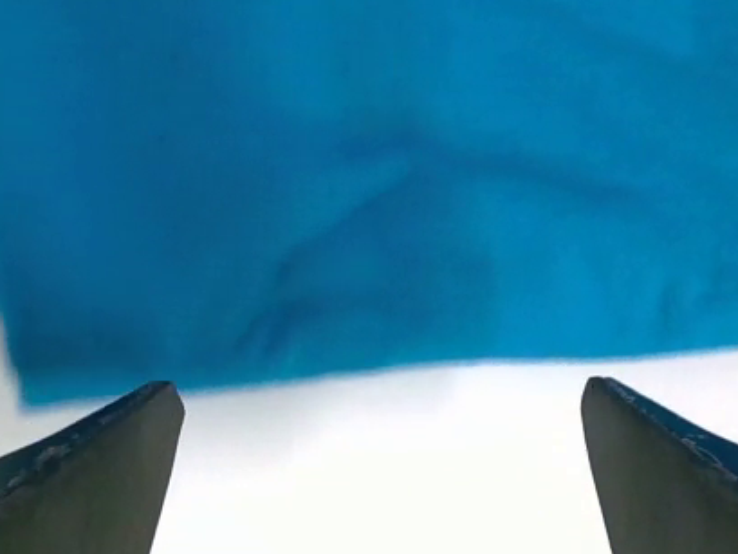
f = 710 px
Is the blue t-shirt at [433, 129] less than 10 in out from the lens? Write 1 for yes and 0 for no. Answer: 1
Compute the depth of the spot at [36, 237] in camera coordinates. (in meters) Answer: ~0.150 m.
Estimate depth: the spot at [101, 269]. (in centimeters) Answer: ~15.5 cm.
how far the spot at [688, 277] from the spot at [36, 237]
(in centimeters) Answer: ~17.9 cm.
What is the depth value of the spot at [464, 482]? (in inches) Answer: ~8.7 in.
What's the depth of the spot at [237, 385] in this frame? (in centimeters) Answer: ~17.5 cm.
